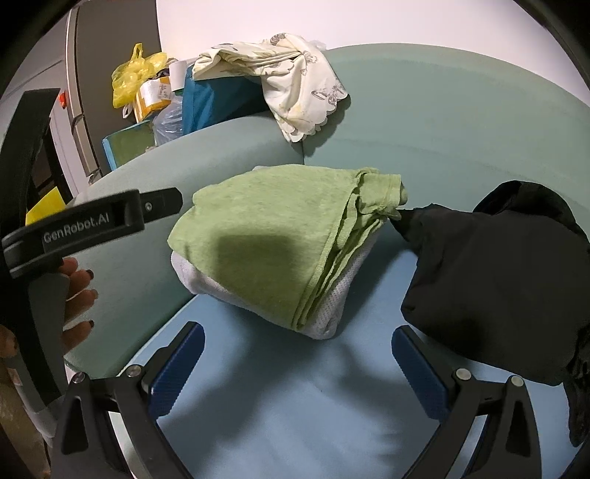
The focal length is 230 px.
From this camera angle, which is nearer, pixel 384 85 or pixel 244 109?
pixel 384 85

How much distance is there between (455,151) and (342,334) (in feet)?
1.234

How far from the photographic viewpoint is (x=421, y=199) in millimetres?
402

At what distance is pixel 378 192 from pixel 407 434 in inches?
11.11

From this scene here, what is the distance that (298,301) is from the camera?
0.223 meters

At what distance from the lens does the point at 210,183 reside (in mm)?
340

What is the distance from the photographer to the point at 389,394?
0.196 m

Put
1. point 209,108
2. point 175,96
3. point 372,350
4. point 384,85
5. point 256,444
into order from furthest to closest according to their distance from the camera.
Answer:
point 175,96
point 209,108
point 384,85
point 372,350
point 256,444

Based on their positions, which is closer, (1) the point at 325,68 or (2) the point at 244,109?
(1) the point at 325,68

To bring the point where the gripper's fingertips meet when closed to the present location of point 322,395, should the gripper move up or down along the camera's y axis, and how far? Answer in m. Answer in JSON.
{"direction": "down", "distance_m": 0.114}

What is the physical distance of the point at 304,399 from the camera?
208 millimetres

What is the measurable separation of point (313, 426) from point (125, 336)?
309 millimetres

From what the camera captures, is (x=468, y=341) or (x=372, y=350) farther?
(x=372, y=350)

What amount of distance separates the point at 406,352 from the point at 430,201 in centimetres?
40.3

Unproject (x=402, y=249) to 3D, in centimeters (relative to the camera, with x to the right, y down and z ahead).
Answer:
(17.8, -1.0, 34.9)

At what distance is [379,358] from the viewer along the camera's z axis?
23.0cm

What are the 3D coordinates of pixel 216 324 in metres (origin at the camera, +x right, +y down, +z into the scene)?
(-0.109, 0.097, 0.293)

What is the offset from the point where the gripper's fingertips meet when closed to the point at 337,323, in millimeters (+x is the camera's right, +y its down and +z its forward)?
(49, 44, 129)

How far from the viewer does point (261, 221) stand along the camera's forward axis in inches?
9.80

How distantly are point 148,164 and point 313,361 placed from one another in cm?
36.6

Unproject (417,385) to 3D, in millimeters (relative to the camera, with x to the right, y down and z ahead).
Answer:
(54, 57, 77)

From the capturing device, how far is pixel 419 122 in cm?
32.6

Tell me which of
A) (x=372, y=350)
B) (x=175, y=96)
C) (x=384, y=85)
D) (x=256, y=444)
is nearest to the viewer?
(x=256, y=444)

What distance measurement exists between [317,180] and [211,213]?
5.66 inches

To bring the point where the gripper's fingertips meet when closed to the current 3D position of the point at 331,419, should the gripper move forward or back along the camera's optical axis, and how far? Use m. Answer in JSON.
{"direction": "forward", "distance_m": 0.058}

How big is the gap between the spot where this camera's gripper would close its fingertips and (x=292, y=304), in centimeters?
9.6

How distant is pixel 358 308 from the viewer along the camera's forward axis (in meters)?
0.287
